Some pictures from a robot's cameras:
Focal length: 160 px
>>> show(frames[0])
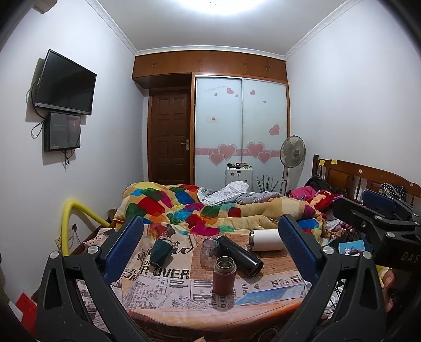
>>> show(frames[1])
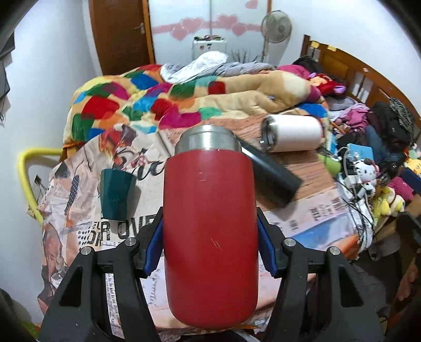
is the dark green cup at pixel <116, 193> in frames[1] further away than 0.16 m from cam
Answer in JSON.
{"answer": true}

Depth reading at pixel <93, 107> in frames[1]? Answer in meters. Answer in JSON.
{"answer_m": 0.508}

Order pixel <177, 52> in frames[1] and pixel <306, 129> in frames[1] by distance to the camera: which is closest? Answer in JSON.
{"answer": "pixel <306, 129> in frames[1]"}

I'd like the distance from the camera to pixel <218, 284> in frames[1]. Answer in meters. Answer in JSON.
{"answer_m": 0.066}

